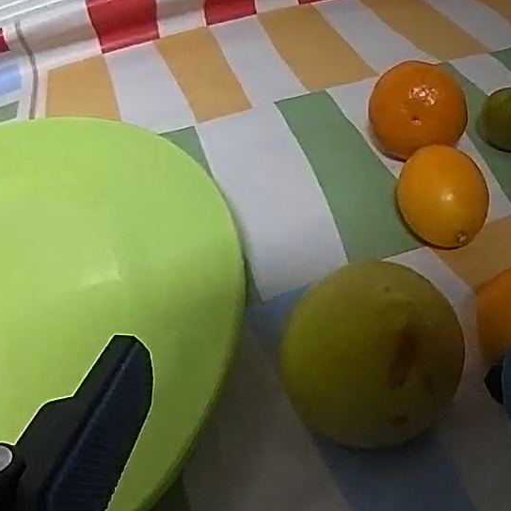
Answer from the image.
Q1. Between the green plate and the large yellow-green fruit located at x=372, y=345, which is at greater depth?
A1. The green plate.

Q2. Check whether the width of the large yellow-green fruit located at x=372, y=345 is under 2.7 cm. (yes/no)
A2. No.

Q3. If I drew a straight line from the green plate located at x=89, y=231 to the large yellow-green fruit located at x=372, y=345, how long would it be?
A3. 13.5 cm.

